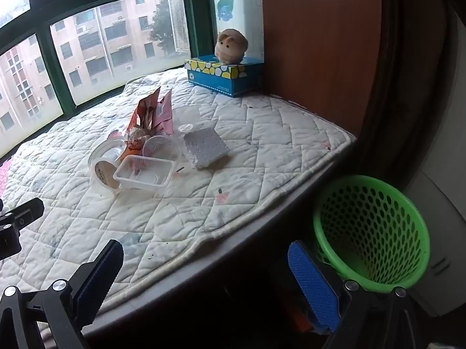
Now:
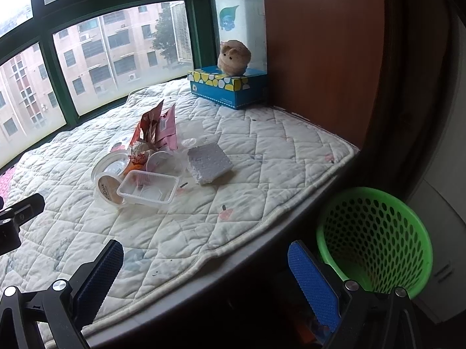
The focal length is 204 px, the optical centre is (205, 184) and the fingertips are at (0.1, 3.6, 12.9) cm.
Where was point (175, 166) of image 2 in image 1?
[171, 151]
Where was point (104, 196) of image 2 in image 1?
[101, 181]
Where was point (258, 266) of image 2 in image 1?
[255, 251]
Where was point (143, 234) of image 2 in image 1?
[139, 218]
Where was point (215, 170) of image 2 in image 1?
[211, 154]
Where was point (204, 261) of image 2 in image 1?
[199, 244]
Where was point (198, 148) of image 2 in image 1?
[194, 133]
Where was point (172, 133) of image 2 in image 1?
[169, 118]
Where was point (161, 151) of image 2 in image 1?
[157, 136]
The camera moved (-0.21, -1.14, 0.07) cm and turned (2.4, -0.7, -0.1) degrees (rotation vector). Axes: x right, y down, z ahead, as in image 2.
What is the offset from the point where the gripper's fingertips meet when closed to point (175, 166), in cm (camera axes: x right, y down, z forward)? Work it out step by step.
Match in image 1: (171, 151)
Lens distortion: small
With the camera's turn undone = (171, 151) rotated by (-2.4, 0.7, 0.1) degrees = (174, 160)
Parallax in y = 160 - 166 = -6 px, too small to triangulate
Depth ≈ 36.7 cm
Right of the camera ≈ -5.6 cm
Down from the camera ≈ -3.2 cm
From the fingertips = (right, down, depth) - fingertips = (-5.6, -3.2, 36.7) - (0.1, 3.6, 12.9) = (-5.7, -6.8, 23.8) cm
Between the fingers? no
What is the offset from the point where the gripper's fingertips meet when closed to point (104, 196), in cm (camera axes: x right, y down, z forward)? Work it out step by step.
Match in image 1: (101, 181)
Lens distortion: too large to triangulate
Depth ≈ 27.3 cm
Right of the camera ≈ -14.8 cm
Down from the camera ≈ 1.8 cm
From the fingertips = (right, down, depth) - fingertips = (-14.8, 1.8, 27.3) - (0.1, 3.6, 12.9) = (-14.9, -1.8, 14.4) cm
Between the fingers? no
